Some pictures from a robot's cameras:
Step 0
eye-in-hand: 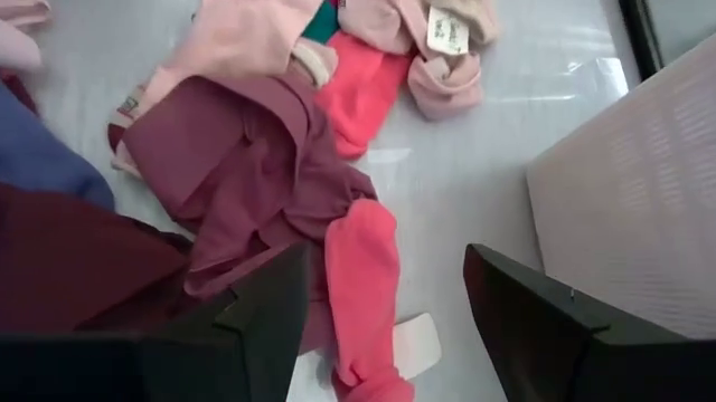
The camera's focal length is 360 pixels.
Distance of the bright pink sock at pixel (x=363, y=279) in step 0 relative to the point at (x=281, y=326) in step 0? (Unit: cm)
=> 12.4
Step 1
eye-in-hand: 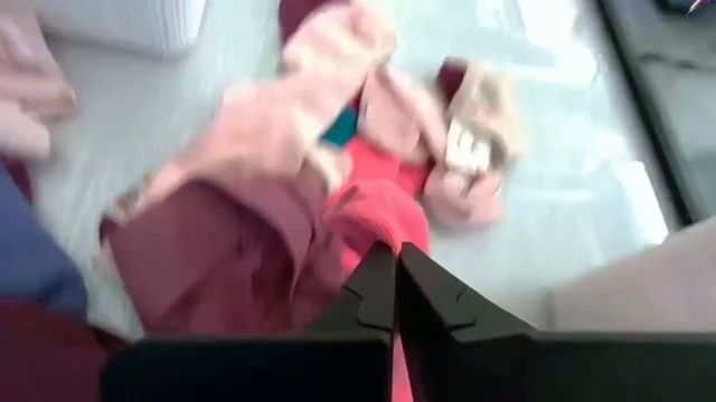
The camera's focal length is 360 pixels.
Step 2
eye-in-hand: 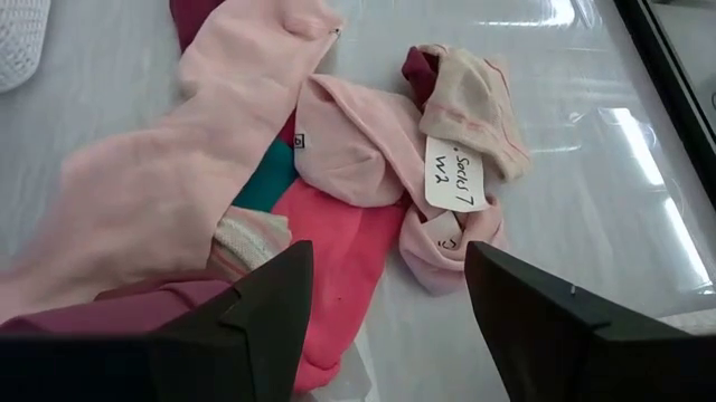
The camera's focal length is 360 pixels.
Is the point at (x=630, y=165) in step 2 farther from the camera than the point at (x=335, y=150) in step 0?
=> Yes.
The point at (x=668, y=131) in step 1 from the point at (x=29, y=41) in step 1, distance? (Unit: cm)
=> 56.4
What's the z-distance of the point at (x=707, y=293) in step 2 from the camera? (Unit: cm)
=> 26.6
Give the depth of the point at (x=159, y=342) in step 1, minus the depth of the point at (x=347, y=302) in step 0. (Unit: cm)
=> -15.8
